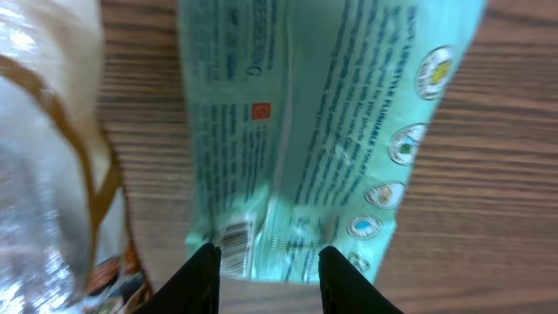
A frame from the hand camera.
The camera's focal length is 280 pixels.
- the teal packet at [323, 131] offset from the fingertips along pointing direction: 24 millimeters
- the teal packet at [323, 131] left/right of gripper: right
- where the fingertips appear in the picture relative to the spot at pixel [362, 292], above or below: above
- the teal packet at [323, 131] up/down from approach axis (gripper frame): up 37 millimeters
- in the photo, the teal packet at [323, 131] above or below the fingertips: above
